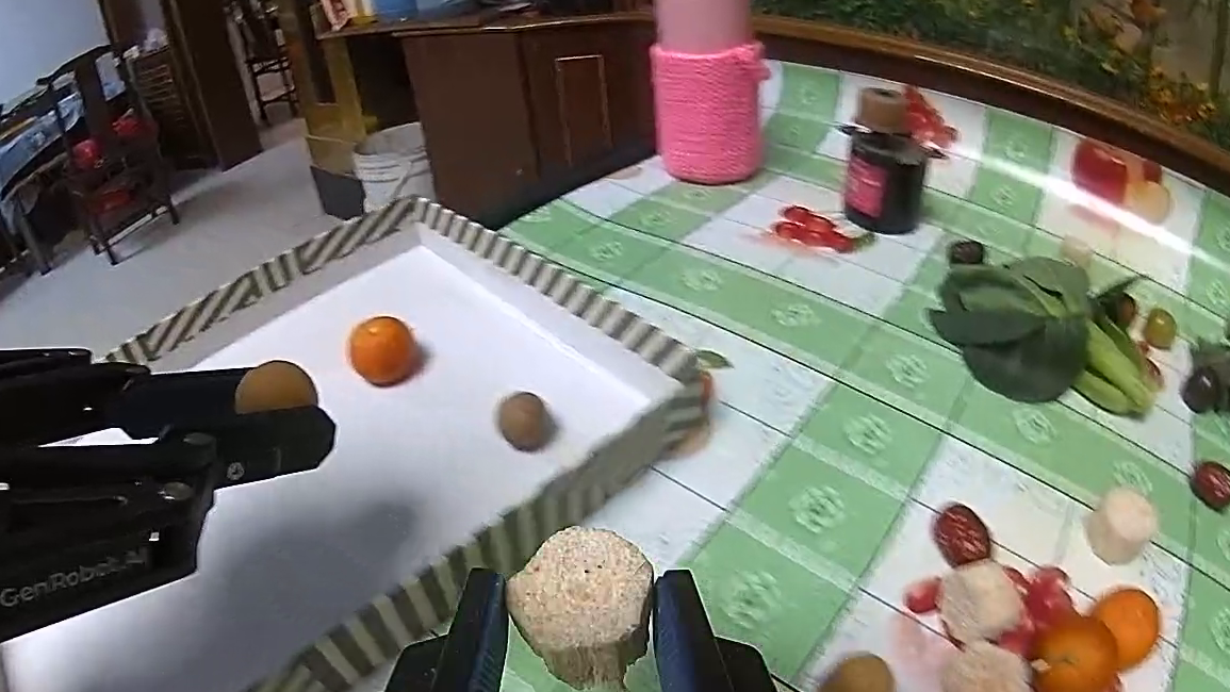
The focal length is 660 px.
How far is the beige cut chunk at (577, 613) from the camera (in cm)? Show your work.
Real size ~ 2.9 cm
Endpoints: (570, 684), (587, 529)
Size in the image = sqrt((587 - 570)**2 + (684 - 529)**2) = 156 px
Distance = focal length * real size / size in the image = 660 * 2.9 / 156 = 12.3 cm
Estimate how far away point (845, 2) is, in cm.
96.5
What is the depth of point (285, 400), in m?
0.18
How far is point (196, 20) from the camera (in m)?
2.56
